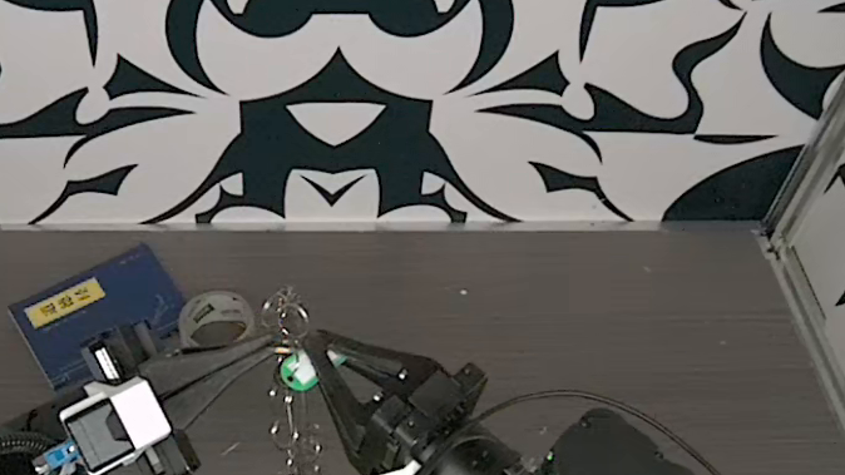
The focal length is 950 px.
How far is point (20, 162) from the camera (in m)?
1.191
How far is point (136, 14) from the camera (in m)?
1.040
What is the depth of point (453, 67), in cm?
109.4
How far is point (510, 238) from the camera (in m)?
1.260
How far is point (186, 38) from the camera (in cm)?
106.8
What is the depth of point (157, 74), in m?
1.098
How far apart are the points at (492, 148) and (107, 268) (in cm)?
50.1
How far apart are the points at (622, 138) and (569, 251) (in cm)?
15.4
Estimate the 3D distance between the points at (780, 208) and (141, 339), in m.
0.987
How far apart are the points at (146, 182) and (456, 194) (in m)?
0.404
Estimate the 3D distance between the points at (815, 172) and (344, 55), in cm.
60.8
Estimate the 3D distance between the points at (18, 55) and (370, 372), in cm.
70.7
